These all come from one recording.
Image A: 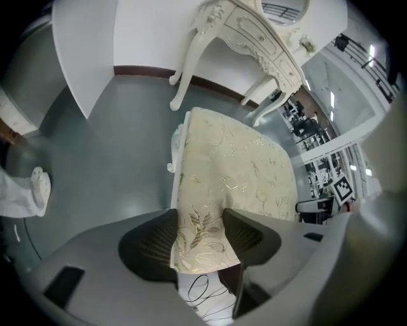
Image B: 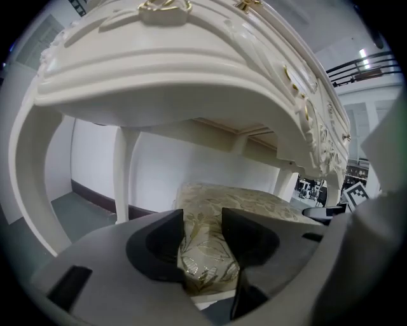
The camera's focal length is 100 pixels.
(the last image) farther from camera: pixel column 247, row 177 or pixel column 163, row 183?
pixel column 247, row 177
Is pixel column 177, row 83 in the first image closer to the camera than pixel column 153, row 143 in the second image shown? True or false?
false
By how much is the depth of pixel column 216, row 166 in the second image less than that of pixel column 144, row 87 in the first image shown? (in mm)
92
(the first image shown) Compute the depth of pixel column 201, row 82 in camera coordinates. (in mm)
845
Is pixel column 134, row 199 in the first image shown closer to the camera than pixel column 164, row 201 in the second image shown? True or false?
true
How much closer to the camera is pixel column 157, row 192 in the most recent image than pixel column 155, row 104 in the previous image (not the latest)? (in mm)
119
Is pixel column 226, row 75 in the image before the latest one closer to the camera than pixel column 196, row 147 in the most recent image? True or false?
false
